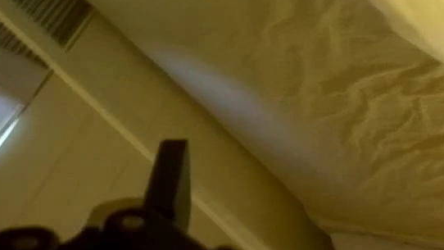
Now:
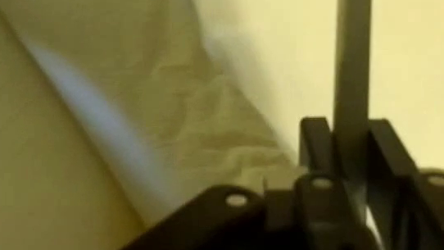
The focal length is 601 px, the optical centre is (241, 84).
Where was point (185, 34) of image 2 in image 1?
out of view
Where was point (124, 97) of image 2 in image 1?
[243, 69]
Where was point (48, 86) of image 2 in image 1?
[173, 86]
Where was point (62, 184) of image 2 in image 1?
[209, 170]
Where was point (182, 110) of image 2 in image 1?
[297, 62]
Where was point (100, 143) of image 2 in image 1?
[231, 125]
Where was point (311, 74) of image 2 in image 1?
out of view
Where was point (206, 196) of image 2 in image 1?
on the gripper
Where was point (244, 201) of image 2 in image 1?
on the gripper
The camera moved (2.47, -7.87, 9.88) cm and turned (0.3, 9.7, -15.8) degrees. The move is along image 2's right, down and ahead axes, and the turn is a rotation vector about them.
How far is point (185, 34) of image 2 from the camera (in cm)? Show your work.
Match in image 1: out of view, so can't triangulate
Estimated depth ≈ 89.3 cm
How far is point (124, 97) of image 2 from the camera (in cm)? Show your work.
Match in image 1: (243, 69)
Lens distortion: small
Corrected for the turn = (243, 69) rotated by (-0.3, -9.7, 15.8) degrees = (145, 59)
Shift in y = 59 - 97 = -38 px
Pixels from centre = 59 - 84 = -25 px
Depth = (focal length · move down - pixels from centre · move ahead) / shift = (601 · (-7.87) - (-25) · 9.88) / (-38) = (-4729.87 - (-247)) / (-38) = -4482.87 / (-38) = 118.0 cm
